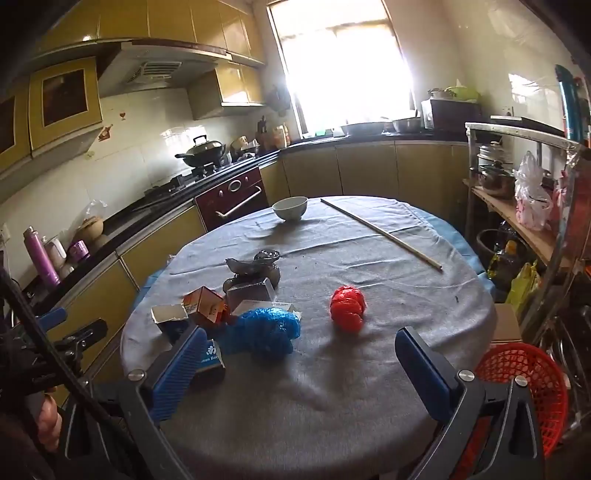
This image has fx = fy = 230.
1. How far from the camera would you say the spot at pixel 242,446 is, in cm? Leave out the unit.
18.0
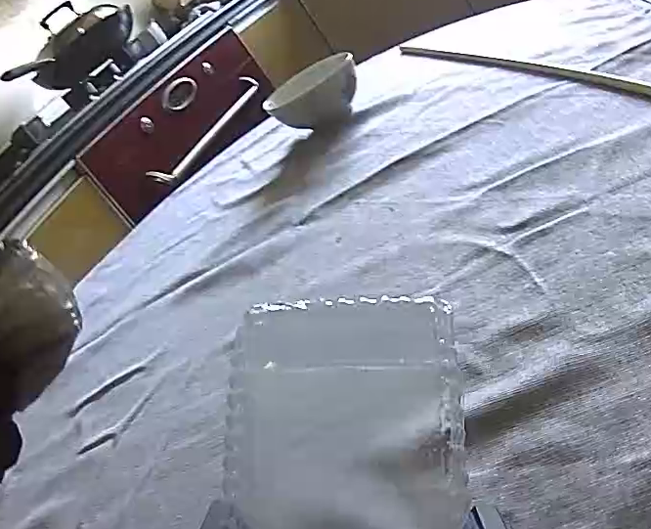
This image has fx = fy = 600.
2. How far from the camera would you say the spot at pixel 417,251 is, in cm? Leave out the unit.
37.1
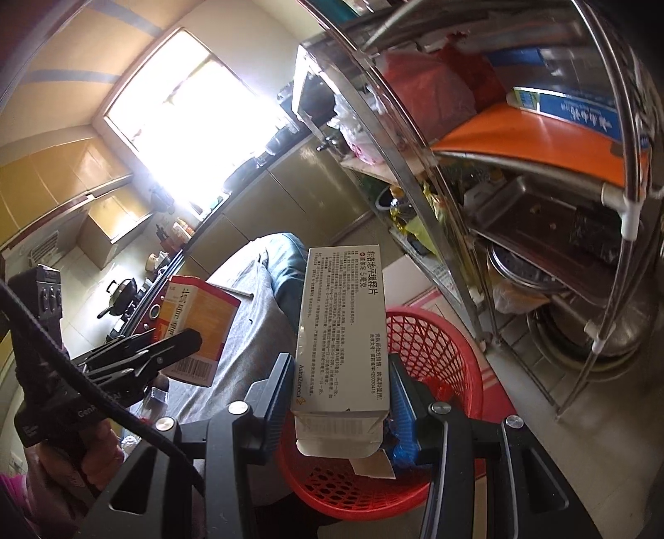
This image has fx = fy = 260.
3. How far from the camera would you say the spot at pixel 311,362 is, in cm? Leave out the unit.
11.5
